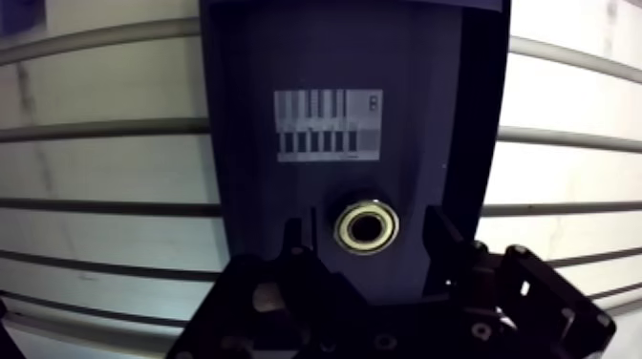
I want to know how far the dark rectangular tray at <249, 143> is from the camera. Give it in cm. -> Maybe 17.4 cm.
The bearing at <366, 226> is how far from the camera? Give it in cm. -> Somewhere near 19.1 cm.
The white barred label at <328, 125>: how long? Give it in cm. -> It measures roughly 5.0 cm.
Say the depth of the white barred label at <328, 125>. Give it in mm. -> 171 mm from the camera.
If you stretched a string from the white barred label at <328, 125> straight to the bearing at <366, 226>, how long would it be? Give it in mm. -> They're about 58 mm apart.
